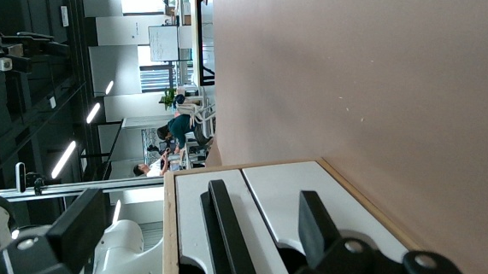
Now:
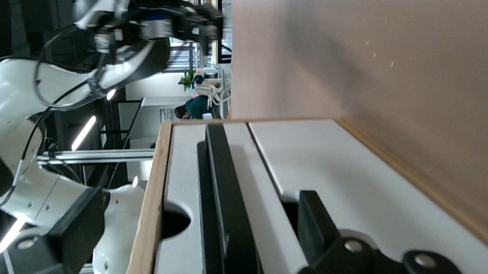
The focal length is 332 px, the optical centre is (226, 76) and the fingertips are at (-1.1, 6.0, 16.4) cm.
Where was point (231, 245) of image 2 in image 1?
out of view
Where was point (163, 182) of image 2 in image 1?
[176, 237]
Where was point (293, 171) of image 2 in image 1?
[285, 217]
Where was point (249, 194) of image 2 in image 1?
[251, 244]
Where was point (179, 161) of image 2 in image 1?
[186, 215]
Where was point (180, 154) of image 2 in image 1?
[186, 207]
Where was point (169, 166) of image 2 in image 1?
[179, 220]
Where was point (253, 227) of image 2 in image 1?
out of view
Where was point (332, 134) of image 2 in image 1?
[315, 176]
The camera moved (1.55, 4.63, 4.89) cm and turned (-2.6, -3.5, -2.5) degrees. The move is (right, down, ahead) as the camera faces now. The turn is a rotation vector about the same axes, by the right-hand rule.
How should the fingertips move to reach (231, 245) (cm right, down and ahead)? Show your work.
Same point in image 1: out of view, so can't triangulate
Estimated depth ~ 13.4 cm
Right of the camera = (x - centre x) * depth / focal length = (231 - 226) * 13.4 / 332 = 0.2 cm
Down from the camera = (y - centre y) * depth / focal length = (245 - 76) * 13.4 / 332 = 6.8 cm
From the fingertips = (right, down, depth) - fingertips = (0.2, 6.8, 13.4) - (-1.1, 6.0, 16.4) = (1.3, 0.8, -3.0) cm
Would the fingertips close on that exact spot? maybe
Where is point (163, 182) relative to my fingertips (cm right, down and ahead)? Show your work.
Same point in image 1: (176, 237)
Lens distortion: small
Corrected for the turn = (176, 237) rotated by (2.6, 3.5, 2.5) degrees = (191, 216)
Shift in y = 216 - 182 = 34 px
Pixels from centre = 216 - 76 = 140 px
Depth = (focal length * move down - pixels from centre * move ahead) / shift = (332 * 4.63 - 140 * 4.89) / 34 = (1537.16 - 684.6) / 34 = 852.56 / 34 = 25.1 cm
Right of the camera = (x - centre x) * depth / focal length = (163 - 226) * 25.1 / 332 = -4.8 cm
Down from the camera = (y - centre y) * depth / focal length = (182 - 76) * 25.1 / 332 = 8.0 cm
From the fingertips = (right, down, depth) - fingertips = (-4.8, 8.0, 25.1) - (-1.1, 6.0, 16.4) = (-3.7, 2.0, 8.7) cm
Would the fingertips close on that exact spot? no
